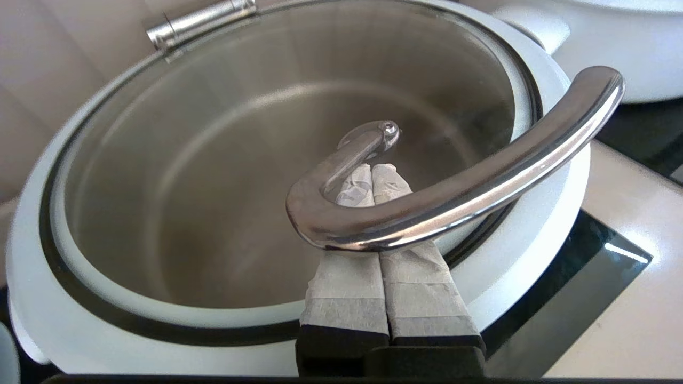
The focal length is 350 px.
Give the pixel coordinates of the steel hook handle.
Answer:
(459,192)

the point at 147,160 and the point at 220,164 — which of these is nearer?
the point at 147,160

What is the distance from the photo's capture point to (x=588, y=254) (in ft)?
0.956

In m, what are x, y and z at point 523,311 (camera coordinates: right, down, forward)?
(0.142, 0.090, 0.271)

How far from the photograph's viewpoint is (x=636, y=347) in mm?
251

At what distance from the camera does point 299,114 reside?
0.378 metres

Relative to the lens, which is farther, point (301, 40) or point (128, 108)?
point (301, 40)

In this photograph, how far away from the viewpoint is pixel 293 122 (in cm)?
37.7

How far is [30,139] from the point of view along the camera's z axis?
358 millimetres

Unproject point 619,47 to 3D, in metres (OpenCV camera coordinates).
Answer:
(0.261, -0.141, 0.322)

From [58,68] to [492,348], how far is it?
0.469m

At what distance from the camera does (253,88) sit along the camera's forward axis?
0.372 metres

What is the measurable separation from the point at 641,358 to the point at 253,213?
33.2 cm

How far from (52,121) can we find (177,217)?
0.633ft

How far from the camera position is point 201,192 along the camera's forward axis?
335mm

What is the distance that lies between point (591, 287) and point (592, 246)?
0.038m

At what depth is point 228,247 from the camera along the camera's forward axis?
31.5cm
